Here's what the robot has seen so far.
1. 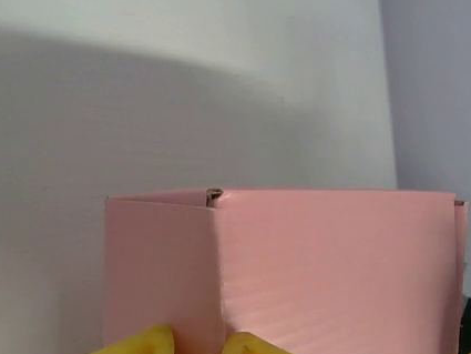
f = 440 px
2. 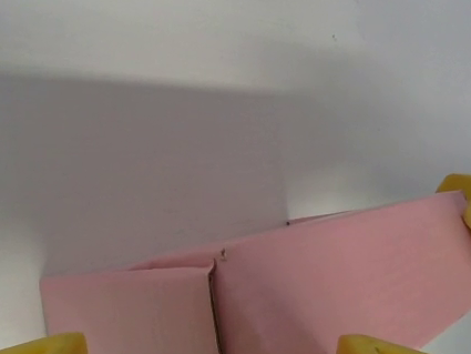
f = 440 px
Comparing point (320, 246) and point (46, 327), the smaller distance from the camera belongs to point (320, 246).
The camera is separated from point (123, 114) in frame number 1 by 169 mm.
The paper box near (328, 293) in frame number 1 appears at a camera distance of 123 mm.
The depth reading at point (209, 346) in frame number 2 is 97 mm.
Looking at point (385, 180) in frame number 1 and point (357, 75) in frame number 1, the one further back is point (385, 180) in frame number 1.
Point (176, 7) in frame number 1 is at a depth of 208 mm.
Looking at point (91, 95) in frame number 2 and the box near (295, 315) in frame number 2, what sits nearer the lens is the box near (295, 315) in frame number 2.
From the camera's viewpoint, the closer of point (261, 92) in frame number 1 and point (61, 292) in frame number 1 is point (61, 292) in frame number 1.
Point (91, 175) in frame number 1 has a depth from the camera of 152 mm.
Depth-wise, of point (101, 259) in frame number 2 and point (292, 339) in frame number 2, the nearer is point (292, 339) in frame number 2.
